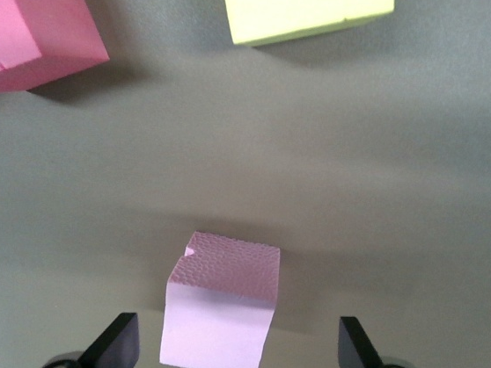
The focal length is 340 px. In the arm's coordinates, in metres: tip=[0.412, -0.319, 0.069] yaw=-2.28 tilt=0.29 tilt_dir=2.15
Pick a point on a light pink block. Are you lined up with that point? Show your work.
Light pink block: pixel (221, 289)
Going straight down, the gripper lands at: (244, 308)
Gap right in the image ≈ -0.012 m
Gap up in the image ≈ 0.009 m
Image right, in the arm's axes = (cos(yaw), sin(yaw)) = (cos(-2.28), sin(-2.28)) = (-0.651, -0.759)
Image up, in the arm's axes = (-sin(yaw), cos(yaw)) = (0.759, -0.651)
Move = gap right × image right + gap up × image up = -0.012 × (-0.651, -0.759) + 0.009 × (0.759, -0.651) = (0.015, 0.003) m
New position = tip + move = (0.412, -0.319) + (0.015, 0.003) = (0.427, -0.316) m
Length of the move = √(0.015² + 0.003²) = 0.015 m
Lined up (within 0.02 m)? 0.015 < 0.02, so yes
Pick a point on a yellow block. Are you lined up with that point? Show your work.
Yellow block: pixel (264, 17)
Going straight down, the gripper lands at: (244, 308)
Gap right in the image ≈ 0.014 m
Gap up in the image ≈ 0.136 m
Image right, in the arm's axes = (cos(yaw), sin(yaw)) = (cos(-2.28), sin(-2.28)) = (-0.651, -0.759)
Image up, in the arm's axes = (-sin(yaw), cos(yaw)) = (0.759, -0.651)
Move = gap right × image right + gap up × image up = 0.014 × (-0.651, -0.759) + 0.136 × (0.759, -0.651) = (0.094, -0.099) m
New position = tip + move = (0.412, -0.319) + (0.094, -0.099) = (0.506, -0.418) m
Length of the move = √(0.094² + (-0.099)²) = 0.137 m
Lined up (within 0.02 m)? 0.137 ≥ 0.02, so no
